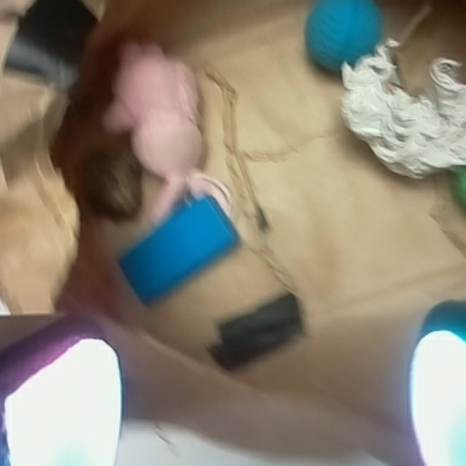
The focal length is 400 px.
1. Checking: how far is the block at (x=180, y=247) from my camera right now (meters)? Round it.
Approximately 0.20 meters.
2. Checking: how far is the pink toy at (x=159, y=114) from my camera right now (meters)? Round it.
Approximately 0.19 meters.
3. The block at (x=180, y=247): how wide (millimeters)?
29 millimeters
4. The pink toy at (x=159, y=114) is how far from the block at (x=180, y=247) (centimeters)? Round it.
7 centimeters
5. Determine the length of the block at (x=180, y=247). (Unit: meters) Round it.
0.06 meters end to end.
